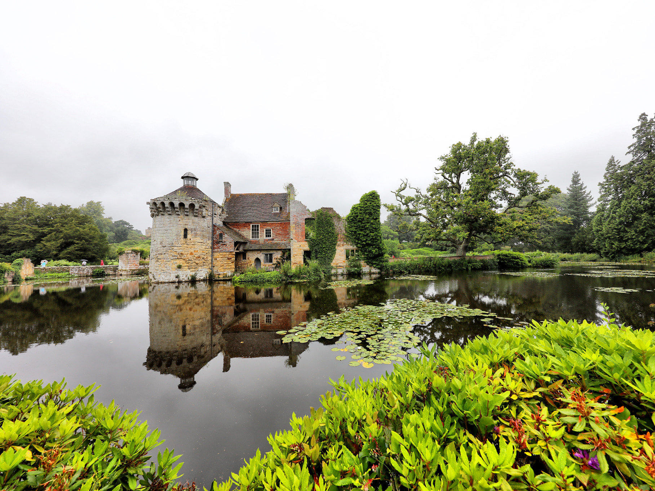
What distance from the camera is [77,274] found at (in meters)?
25.6

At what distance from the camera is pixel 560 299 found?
932 centimetres

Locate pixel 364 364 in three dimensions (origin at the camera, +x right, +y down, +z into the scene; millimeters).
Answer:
(771, 2432, 4802)

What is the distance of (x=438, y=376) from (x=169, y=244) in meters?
21.3

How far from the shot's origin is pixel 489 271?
23.1 meters

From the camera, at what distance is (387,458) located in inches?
58.5

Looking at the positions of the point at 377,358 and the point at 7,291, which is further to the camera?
the point at 7,291

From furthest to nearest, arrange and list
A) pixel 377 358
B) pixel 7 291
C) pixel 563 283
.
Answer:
pixel 7 291, pixel 563 283, pixel 377 358

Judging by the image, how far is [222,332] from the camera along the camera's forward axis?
732cm

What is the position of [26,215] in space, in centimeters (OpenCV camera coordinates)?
(-4054, -397, 3478)

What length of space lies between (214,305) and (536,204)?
30.2 meters

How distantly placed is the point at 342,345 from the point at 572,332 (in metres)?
4.57

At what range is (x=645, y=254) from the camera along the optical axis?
2488 centimetres

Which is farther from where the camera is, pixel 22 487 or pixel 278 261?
pixel 278 261

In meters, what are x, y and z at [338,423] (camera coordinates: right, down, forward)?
(0.09, 1.34, 1.79)

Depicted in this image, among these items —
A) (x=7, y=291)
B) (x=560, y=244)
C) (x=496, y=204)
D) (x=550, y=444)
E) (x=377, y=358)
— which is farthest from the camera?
(x=560, y=244)

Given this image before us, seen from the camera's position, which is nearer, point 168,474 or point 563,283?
point 168,474

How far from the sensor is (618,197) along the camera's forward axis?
2812cm

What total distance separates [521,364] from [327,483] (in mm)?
1591

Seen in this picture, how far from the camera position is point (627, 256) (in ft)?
87.8

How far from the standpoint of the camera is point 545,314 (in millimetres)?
7355

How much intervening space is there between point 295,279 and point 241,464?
52.1 ft

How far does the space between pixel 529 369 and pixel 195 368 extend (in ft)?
19.1
